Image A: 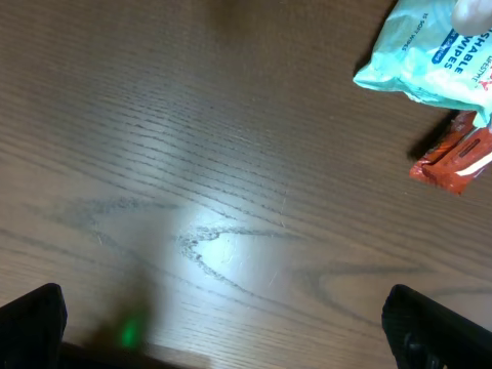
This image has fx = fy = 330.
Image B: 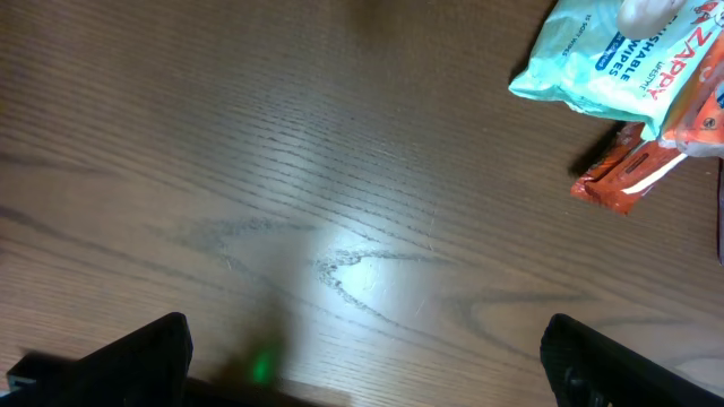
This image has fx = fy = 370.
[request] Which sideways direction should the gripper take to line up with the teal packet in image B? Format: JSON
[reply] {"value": "right"}
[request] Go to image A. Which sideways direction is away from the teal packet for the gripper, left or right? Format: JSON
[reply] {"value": "left"}
